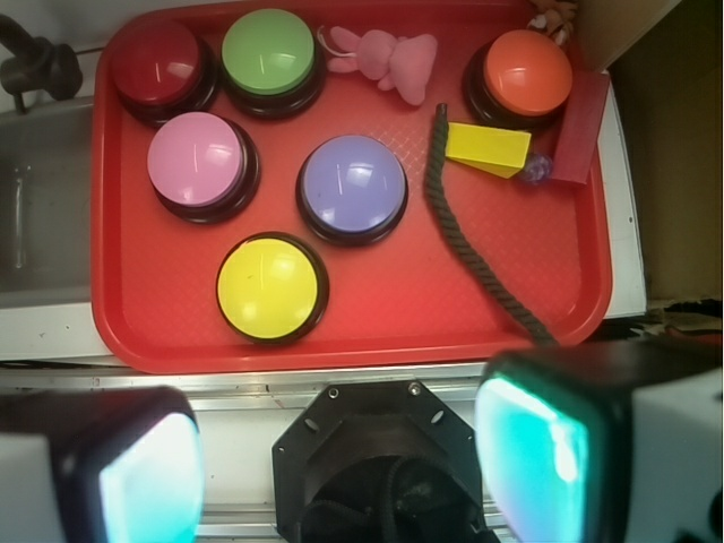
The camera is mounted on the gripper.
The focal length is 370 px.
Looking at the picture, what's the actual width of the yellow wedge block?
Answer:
Around 35 millimeters, I'd say.
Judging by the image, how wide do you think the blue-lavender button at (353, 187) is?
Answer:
It measures about 81 millimeters.
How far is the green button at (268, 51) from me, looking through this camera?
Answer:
The depth is 276 millimeters.
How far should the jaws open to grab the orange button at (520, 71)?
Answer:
70 millimeters wide.
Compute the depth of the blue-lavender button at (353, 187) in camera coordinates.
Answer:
270 millimeters from the camera.
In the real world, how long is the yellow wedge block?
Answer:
Looks like 63 millimeters.
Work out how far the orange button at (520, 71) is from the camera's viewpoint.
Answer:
Estimated at 275 millimeters.
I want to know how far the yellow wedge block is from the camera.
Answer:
Approximately 292 millimeters.
